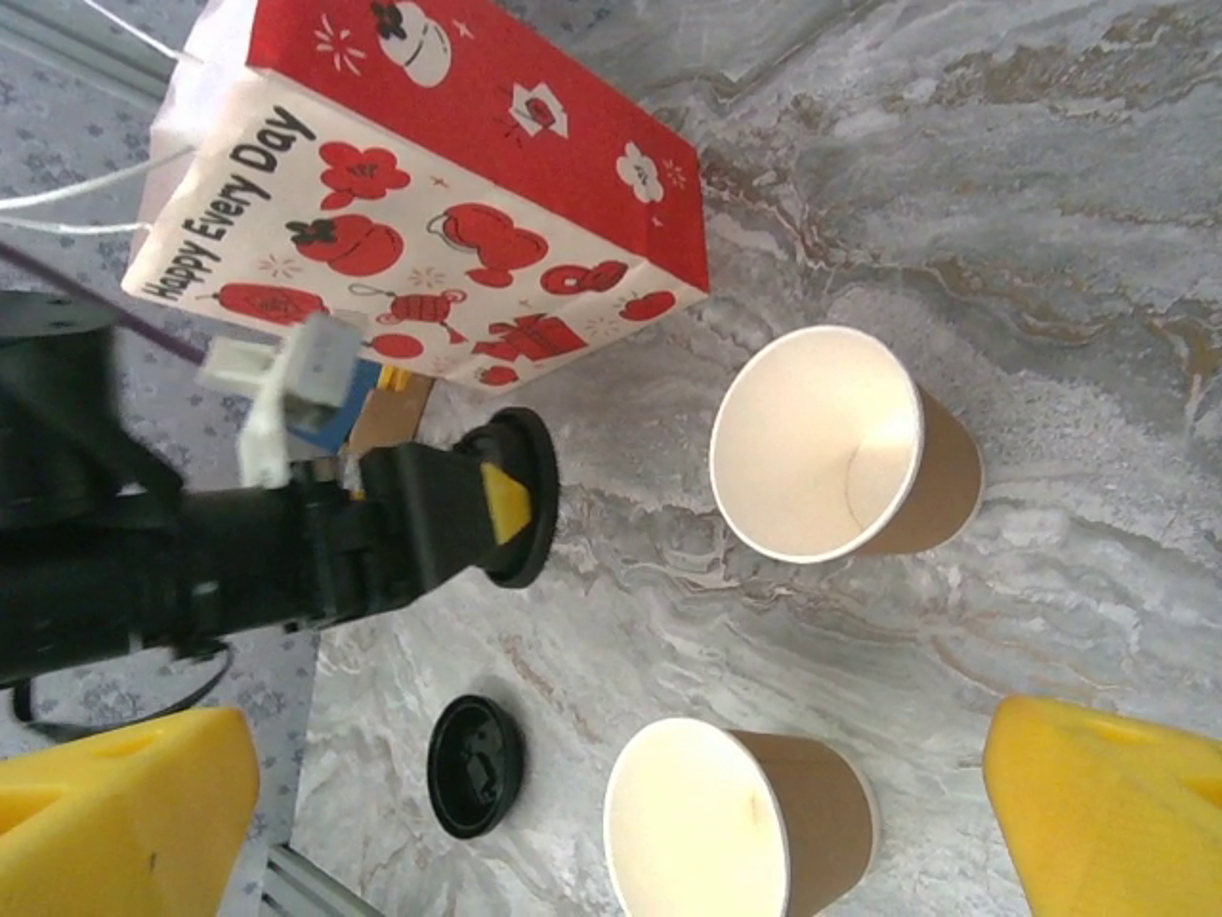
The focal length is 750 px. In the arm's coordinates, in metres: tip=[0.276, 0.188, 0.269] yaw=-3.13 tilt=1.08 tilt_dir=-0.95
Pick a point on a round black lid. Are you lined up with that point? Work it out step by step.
Round black lid: pixel (545, 474)
Spot straight below the gripper: (1153, 732)
Offset right in the image ~ -0.185 m
Offset up in the image ~ 0.117 m
Image right, in the arm's axes = (cos(yaw), sin(yaw)) = (cos(-3.13), sin(-3.13)) = (-1.000, -0.012)
Image up, in the arm's axes = (-sin(yaw), cos(yaw)) = (0.012, -1.000)
Move = offset right * image right + offset up * image up = -0.185 * (-1.000, -0.012) + 0.117 * (0.012, -1.000) = (0.186, -0.115) m
Target = tip + move = (0.276, 0.188) + (0.186, -0.115) = (0.462, 0.073) m
Distance to move = sqrt(0.186**2 + (-0.115)**2) = 0.219 m
Lined up (within 0.02 m)? 0.219 >= 0.02, so no
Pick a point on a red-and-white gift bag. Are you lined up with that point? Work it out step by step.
Red-and-white gift bag: pixel (440, 211)
Spot straight below the gripper: (1153, 732)
Offset right in the image ~ -0.197 m
Offset up in the image ~ 0.243 m
Image right, in the arm's axes = (cos(yaw), sin(yaw)) = (cos(-3.13), sin(-3.13)) = (-1.000, -0.012)
Image up, in the arm's axes = (-sin(yaw), cos(yaw)) = (0.012, -1.000)
Move = offset right * image right + offset up * image up = -0.197 * (-1.000, -0.012) + 0.243 * (0.012, -1.000) = (0.200, -0.241) m
Target = tip + move = (0.276, 0.188) + (0.200, -0.241) = (0.476, -0.053) m
Distance to move = sqrt(0.200**2 + (-0.241)**2) = 0.313 m
Lined up (within 0.02 m)? 0.313 >= 0.02, so no
